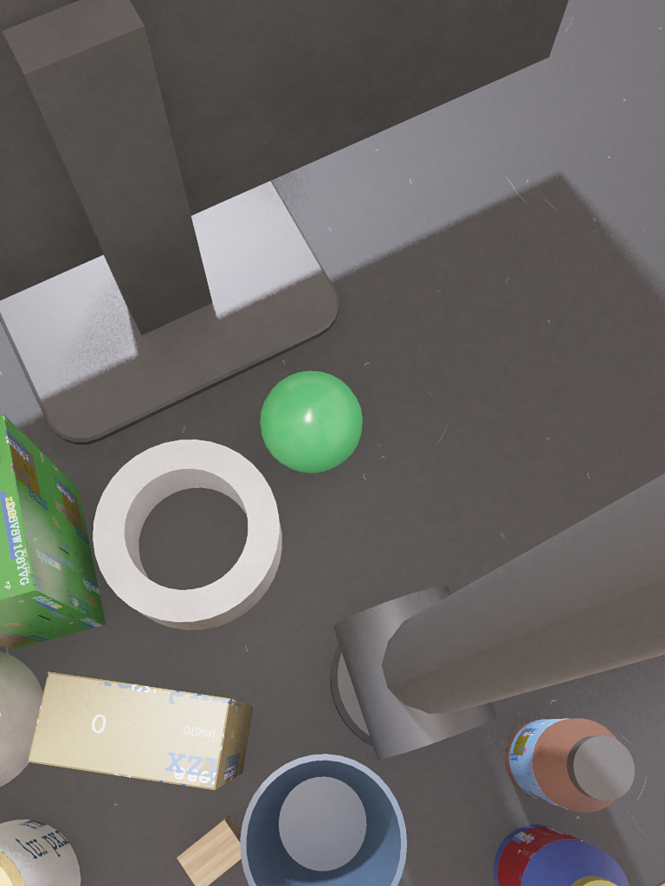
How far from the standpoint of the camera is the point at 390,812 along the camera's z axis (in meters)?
0.484

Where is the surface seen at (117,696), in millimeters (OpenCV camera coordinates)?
(-99, 117, 426)

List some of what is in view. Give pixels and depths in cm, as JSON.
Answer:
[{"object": "cup", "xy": [323, 827], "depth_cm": 55.9}, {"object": "monitor", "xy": [229, 141], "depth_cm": 54.2}]

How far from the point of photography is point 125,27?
39.5 cm

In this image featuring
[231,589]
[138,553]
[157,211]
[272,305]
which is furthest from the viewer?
[272,305]

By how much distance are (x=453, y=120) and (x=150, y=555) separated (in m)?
0.401

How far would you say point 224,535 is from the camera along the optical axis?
2.017ft

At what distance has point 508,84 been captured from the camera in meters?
0.724

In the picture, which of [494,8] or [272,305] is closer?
[494,8]

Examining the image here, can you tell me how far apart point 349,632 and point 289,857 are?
162 millimetres

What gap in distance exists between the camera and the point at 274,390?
23.23 inches

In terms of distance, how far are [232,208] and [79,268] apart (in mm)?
119

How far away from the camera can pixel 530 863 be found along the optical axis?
48.2 centimetres

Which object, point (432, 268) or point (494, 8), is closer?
point (494, 8)

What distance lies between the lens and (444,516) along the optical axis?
2.037 ft

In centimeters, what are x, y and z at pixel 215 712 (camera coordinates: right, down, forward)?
(-5.4, 12.4, 42.5)

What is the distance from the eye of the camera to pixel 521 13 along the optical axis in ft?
1.873

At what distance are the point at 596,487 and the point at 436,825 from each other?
24.2 centimetres
